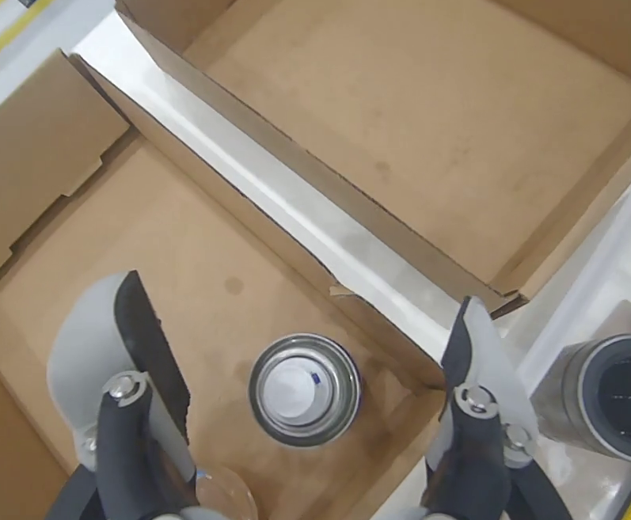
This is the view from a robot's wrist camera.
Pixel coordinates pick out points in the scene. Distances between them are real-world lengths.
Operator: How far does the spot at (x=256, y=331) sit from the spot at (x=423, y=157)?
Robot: Approx. 0.162 meters
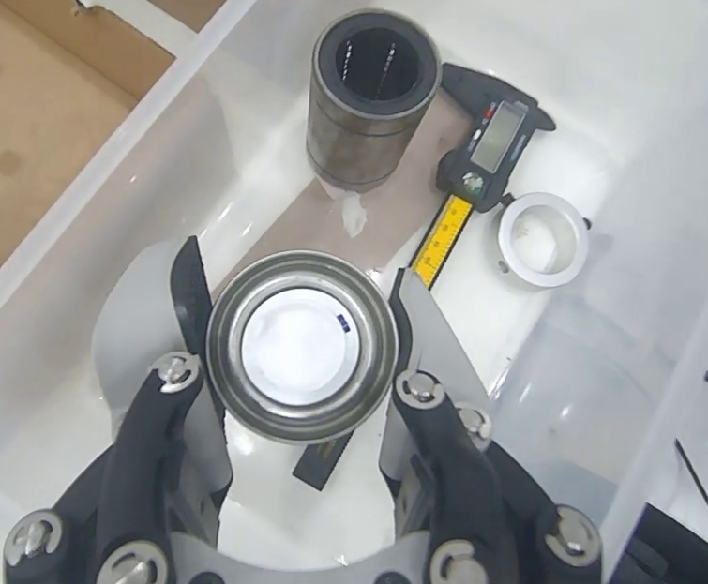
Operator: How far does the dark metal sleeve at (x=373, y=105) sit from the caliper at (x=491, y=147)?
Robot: Approx. 0.093 meters
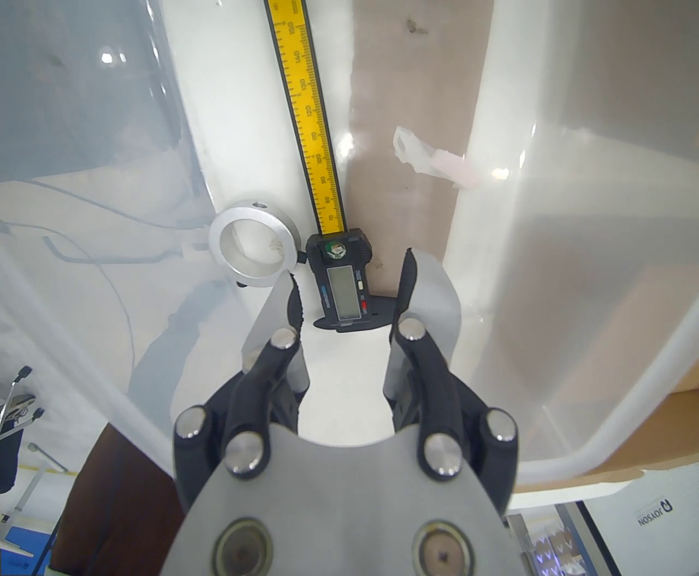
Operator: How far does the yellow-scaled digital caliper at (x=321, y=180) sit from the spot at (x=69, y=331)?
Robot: Approx. 0.112 meters
